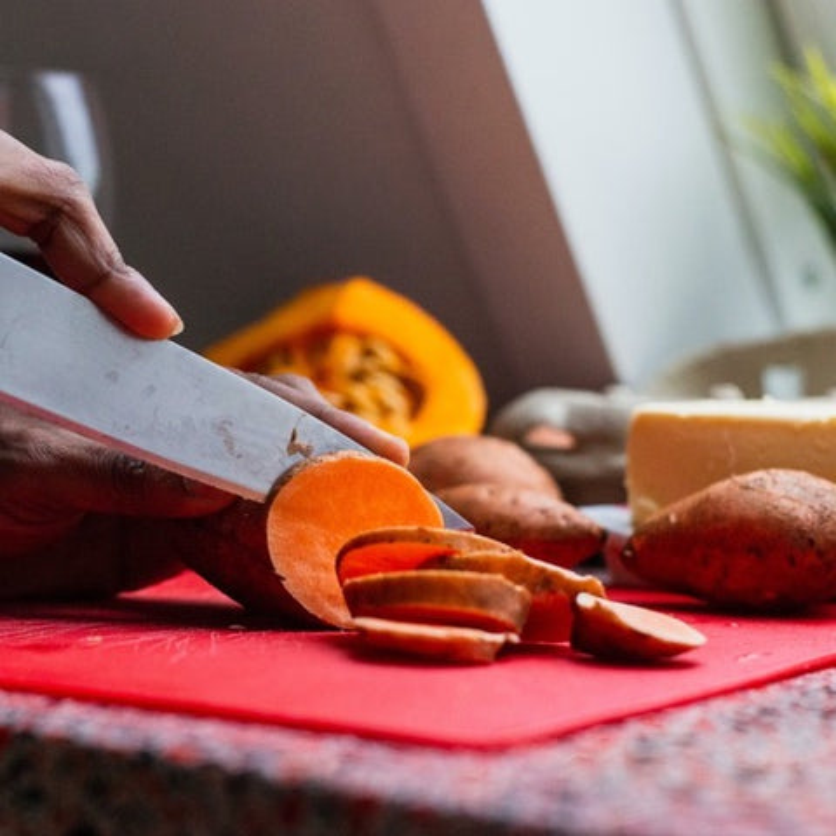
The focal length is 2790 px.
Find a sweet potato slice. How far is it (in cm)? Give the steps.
Position in the image: (441, 600)
Edge pixels: (343, 591), (530, 605)
Apparent size = sqrt((530 - 343)^2 + (605 - 591)^2) = 188 px
Real size: about 6.0 cm
Depth = focal length * real size / apparent size = 2790 * 6.0 / 188 = 89.0 cm
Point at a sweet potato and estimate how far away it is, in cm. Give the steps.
Position in the image: (303, 537)
Edge pixels: (206, 579), (415, 481)
Apparent size = sqrt((415 - 206)^2 + (579 - 481)^2) = 231 px
Real size: about 8.2 cm
Depth = focal length * real size / apparent size = 2790 * 8.2 / 231 = 99.0 cm
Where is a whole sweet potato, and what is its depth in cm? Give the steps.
Position in the image: (528, 521)
Edge pixels: (439, 490), (601, 547)
Apparent size = sqrt((601 - 439)^2 + (547 - 490)^2) = 172 px
Real size: about 6.8 cm
Depth = focal length * real size / apparent size = 2790 * 6.8 / 172 = 110.3 cm
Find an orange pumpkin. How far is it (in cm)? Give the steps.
Position in the image: (366, 357)
Edge pixels: (255, 323), (485, 399)
Apparent size = sqrt((485 - 255)^2 + (399 - 323)^2) = 242 px
Real size: about 13.2 cm
Depth = focal length * real size / apparent size = 2790 * 13.2 / 242 = 152.2 cm
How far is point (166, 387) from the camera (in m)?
0.98
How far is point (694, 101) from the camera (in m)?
1.75
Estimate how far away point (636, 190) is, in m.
1.68
